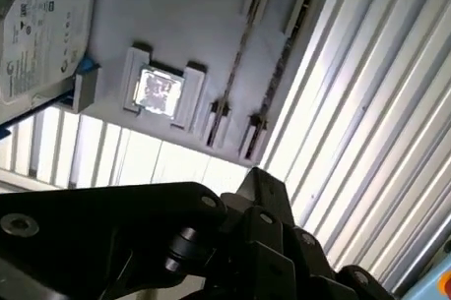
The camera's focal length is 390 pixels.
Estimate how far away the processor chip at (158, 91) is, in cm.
32.8
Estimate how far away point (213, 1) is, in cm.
30.3
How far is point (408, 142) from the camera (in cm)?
36.4
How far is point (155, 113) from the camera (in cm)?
34.5
